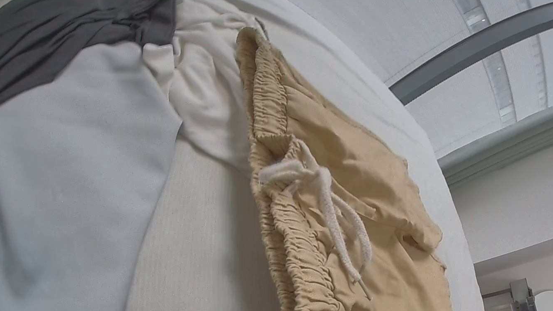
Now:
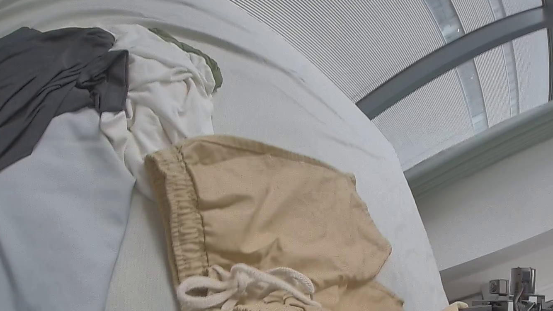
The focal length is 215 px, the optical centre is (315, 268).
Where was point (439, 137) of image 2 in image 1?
[473, 125]
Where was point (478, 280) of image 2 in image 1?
[507, 277]
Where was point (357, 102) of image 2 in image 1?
[389, 87]
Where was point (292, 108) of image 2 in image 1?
[337, 81]
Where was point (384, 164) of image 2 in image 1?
[421, 150]
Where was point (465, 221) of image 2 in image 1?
[497, 214]
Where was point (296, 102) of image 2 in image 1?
[339, 76]
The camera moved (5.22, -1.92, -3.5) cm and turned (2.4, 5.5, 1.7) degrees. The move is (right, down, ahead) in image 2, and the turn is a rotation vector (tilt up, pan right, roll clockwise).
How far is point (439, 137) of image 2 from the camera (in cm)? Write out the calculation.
In image 1: (473, 125)
Lens distortion: too large to triangulate
Depth ≈ 137.7 cm
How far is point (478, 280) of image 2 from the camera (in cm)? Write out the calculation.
In image 1: (507, 277)
Lens distortion: too large to triangulate
Depth ≈ 203.7 cm
